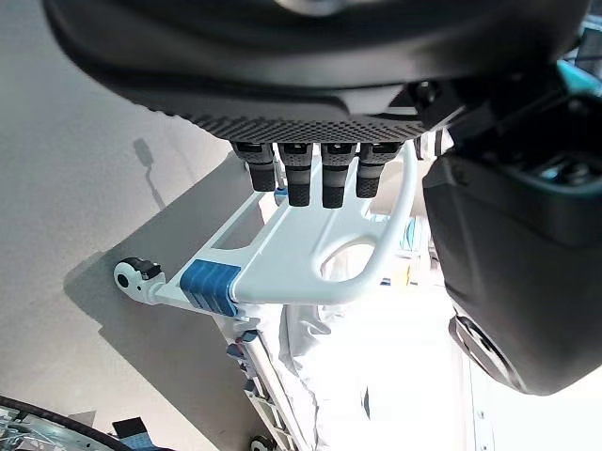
Question: Now determine: pixel (452, 115) or pixel (245, 257), which is farther from the camera?
Answer: pixel (245, 257)

Question: From the camera, how far is pixel (282, 289)?
Answer: about 524 mm

Question: how far away is pixel (364, 109) from the camera in this shot
Answer: about 61 mm

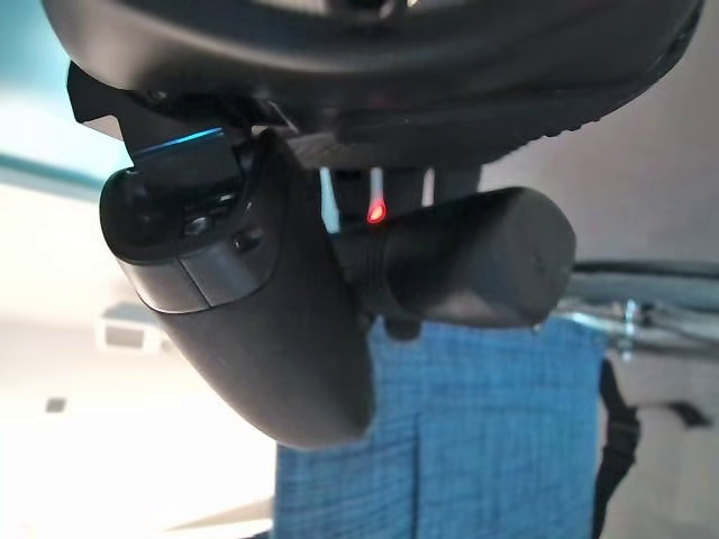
Question: Now determine: pixel (278, 281) or pixel (415, 177), which is farther from the camera?
Answer: pixel (415, 177)

Question: From the camera, how far is pixel (269, 268)?
Answer: about 60 mm

Question: how far away is pixel (640, 75) from the camera in this shot
Answer: about 50 mm

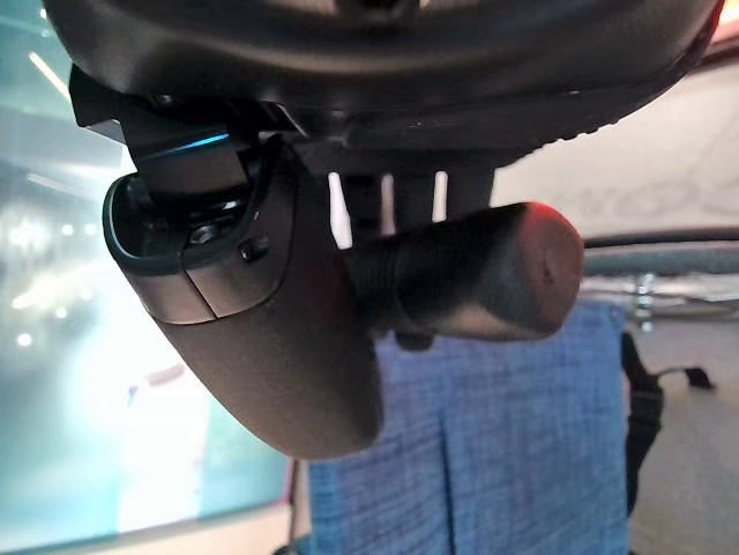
Question: Now determine: pixel (714, 505) or pixel (230, 104), which is farther from the camera?
Answer: pixel (714, 505)

Question: From the camera, how far is pixel (613, 535)?
Answer: about 329 mm

Question: how far away is pixel (592, 189) from the camera in this shot
Answer: about 748 mm

